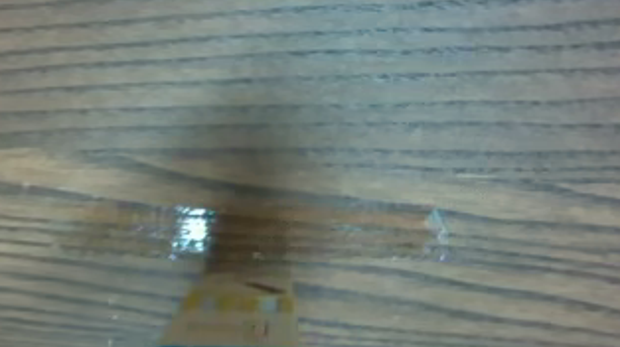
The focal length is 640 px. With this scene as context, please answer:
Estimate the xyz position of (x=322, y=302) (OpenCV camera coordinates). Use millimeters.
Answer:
(4, 43, 213)

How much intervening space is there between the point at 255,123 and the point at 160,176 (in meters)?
0.036

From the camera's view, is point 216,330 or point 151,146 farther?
point 151,146

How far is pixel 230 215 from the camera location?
8.30 inches

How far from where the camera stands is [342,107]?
212mm

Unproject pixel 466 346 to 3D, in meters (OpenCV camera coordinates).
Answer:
(0.052, 0.058, 0.216)

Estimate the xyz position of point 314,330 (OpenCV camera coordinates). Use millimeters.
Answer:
(1, 53, 213)

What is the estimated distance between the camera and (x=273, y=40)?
0.210 m

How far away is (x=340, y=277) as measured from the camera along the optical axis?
0.213 meters

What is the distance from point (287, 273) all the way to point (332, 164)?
0.039 meters

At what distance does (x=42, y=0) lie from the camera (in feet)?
0.675

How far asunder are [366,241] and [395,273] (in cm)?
1.4

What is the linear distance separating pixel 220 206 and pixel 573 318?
0.398 ft

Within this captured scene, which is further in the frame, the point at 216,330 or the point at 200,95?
the point at 200,95

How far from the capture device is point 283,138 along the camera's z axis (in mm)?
211

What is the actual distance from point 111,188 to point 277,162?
5.6 centimetres

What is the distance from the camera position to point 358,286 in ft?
0.701

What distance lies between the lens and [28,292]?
208 millimetres

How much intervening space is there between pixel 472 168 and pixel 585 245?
0.044m

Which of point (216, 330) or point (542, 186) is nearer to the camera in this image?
point (216, 330)

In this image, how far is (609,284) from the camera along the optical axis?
218mm
